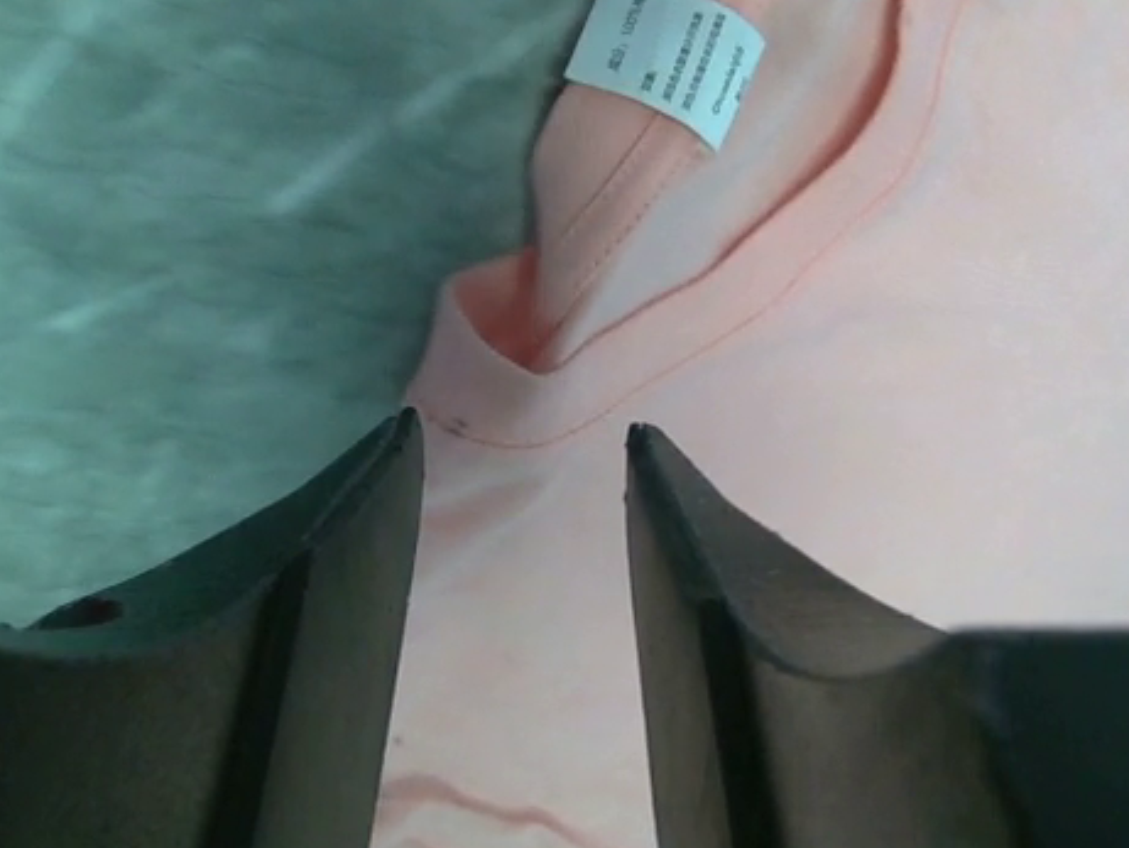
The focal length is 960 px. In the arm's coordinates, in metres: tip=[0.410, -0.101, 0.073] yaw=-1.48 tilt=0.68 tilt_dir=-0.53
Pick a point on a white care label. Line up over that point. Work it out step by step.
White care label: pixel (657, 45)
Spot straight below the gripper: (414, 323)
Error right in the image ≈ 0.046 m
Error up in the image ≈ 0.055 m
Image right, in the arm's axes = (cos(yaw), sin(yaw)) = (cos(-1.48), sin(-1.48)) = (0.091, -0.996)
Image up, in the arm's axes = (-sin(yaw), cos(yaw)) = (0.996, 0.091)
Move = error right * image right + error up * image up = 0.046 * (0.091, -0.996) + 0.055 * (0.996, 0.091) = (0.059, -0.041) m
Goal = tip + move = (0.410, -0.101) + (0.059, -0.041) = (0.469, -0.142) m
Length of the move = sqrt(0.059^2 + (-0.041)^2) = 0.072 m
Lined up before moving (within 0.02 m)? 0.072 >= 0.02, so no
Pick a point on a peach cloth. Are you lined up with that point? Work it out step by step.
Peach cloth: pixel (990, 310)
Spot straight below the gripper: (414, 323)
Error right in the image ≈ 0.162 m
Error up in the image ≈ -0.018 m
Image right, in the arm's axes = (cos(yaw), sin(yaw)) = (cos(-1.48), sin(-1.48)) = (0.091, -0.996)
Image up, in the arm's axes = (-sin(yaw), cos(yaw)) = (0.996, 0.091)
Move = error right * image right + error up * image up = 0.162 * (0.091, -0.996) + (-0.018) * (0.996, 0.091) = (-0.003, -0.163) m
Goal = tip + move = (0.410, -0.101) + (-0.003, -0.163) = (0.407, -0.264) m
Length of the move = sqrt((-0.003)^2 + (-0.163)^2) = 0.163 m
Lined up (within 0.02 m)? 0.163 >= 0.02, so no
